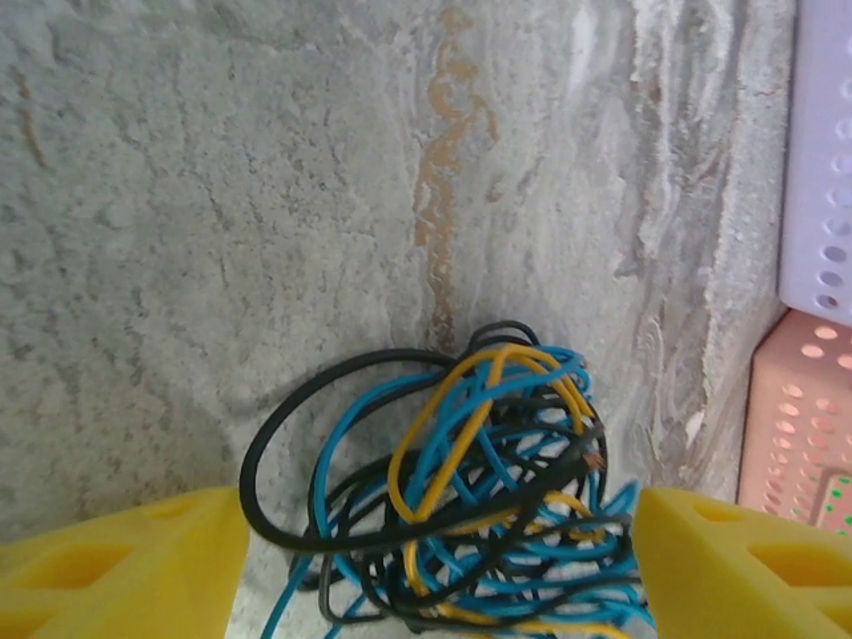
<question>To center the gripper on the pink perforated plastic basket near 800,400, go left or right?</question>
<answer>right</answer>
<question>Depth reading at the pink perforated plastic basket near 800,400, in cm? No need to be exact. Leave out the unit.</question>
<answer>26</answer>
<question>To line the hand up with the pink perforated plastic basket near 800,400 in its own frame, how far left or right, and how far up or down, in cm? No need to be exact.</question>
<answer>18 right; 7 down</answer>
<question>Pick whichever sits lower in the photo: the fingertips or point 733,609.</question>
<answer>point 733,609</answer>
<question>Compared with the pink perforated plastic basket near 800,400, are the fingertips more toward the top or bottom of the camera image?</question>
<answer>bottom</answer>
